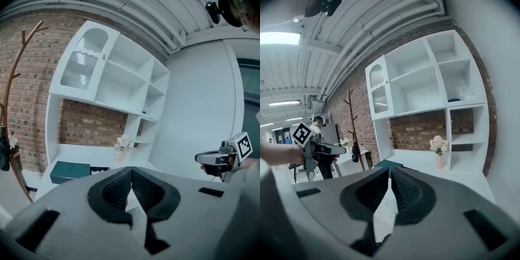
Out of the spot at pixel <357, 93> and the spot at pixel <330, 94>, which one is the farther away? -> spot at pixel <330, 94>
Is the spot at pixel <404, 156> or the spot at pixel <432, 98> the nearer one? -> spot at pixel <432, 98>
The spot at pixel <431, 86> is it farther from camera than the spot at pixel <424, 142>? True or false? -> false
what depth is the spot at pixel <381, 68> at
Answer in cm. Number only. -> 64.1
So how far is the spot at pixel <357, 93> from the spot at pixel <431, 86>? Answer in cm. Number only. -> 134.2
what is distance between the spot at pixel <424, 142> and the spot at pixel <330, 94>
Answer in cm. Number only. -> 331.2
